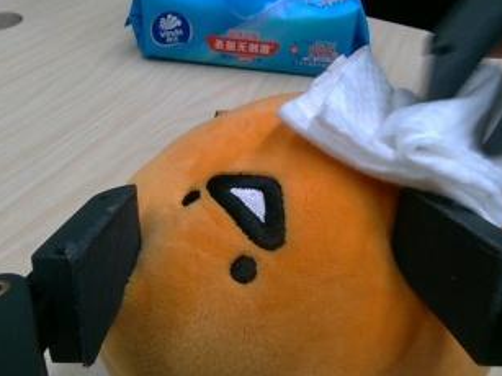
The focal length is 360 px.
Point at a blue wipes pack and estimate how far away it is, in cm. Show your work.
Position in the image: (282, 30)
Edges: (134, 31), (367, 31)
Size in the image = 367 - 134 = 233 px
Real size ≈ 19.7 cm
Depth = focal length · real size / size in the image = 360 · 19.7 / 233 = 30.4 cm
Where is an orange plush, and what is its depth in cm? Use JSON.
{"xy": [270, 295], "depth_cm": 8.3}
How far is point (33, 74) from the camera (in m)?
0.302
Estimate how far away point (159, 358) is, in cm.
8.4
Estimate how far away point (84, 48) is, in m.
0.338
